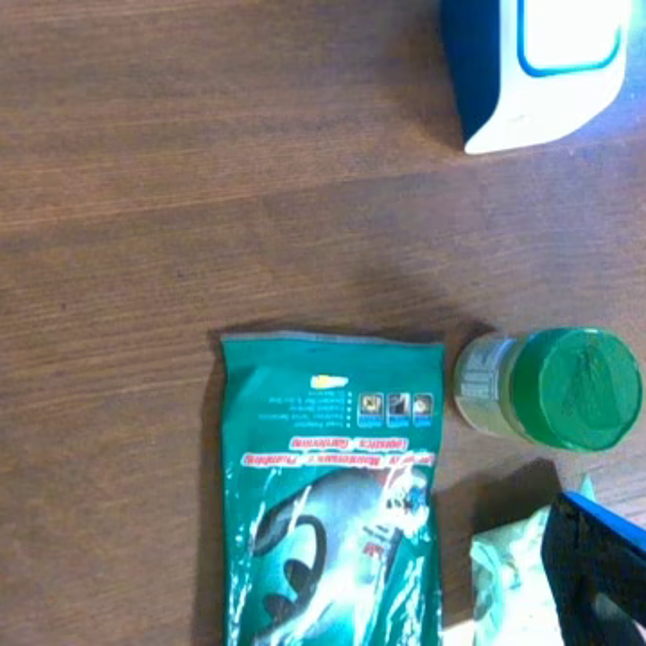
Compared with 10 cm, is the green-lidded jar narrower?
yes
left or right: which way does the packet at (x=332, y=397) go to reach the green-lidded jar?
right
